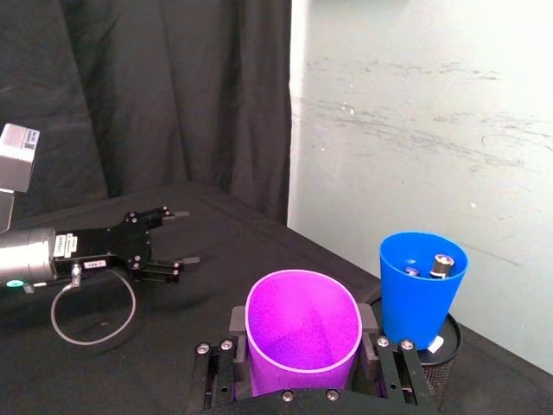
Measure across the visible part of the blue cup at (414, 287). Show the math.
Real size ~ 5.2 cm
Endpoints: (381, 277), (452, 300)
Size in pixels = sqrt((452 - 381)**2 + (300 - 277)**2) = 75 px
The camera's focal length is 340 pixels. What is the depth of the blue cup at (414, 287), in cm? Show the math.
Depth = focal length * real size / size in pixels = 340 * 5.2 / 75 = 23.6 cm
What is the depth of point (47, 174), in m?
0.711
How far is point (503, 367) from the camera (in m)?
0.374
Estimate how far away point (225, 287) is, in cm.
50.6
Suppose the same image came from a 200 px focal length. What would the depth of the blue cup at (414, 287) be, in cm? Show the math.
Depth = focal length * real size / size in pixels = 200 * 5.2 / 75 = 13.9 cm
